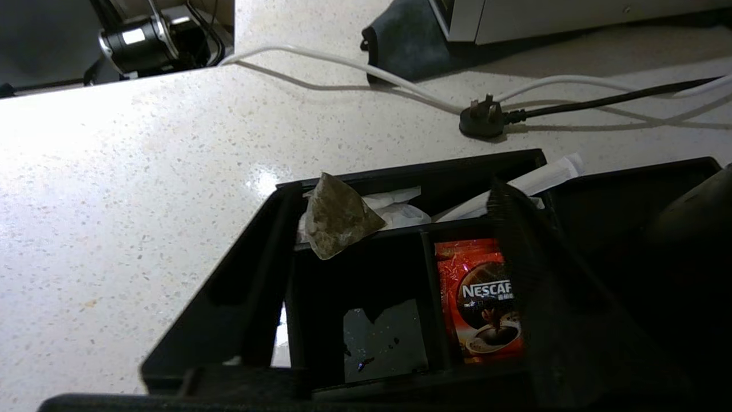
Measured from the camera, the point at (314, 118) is 0.356 meters away.
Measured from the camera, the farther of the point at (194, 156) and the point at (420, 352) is the point at (194, 156).
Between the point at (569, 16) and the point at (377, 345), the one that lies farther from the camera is the point at (569, 16).
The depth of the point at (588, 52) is 0.385 meters.
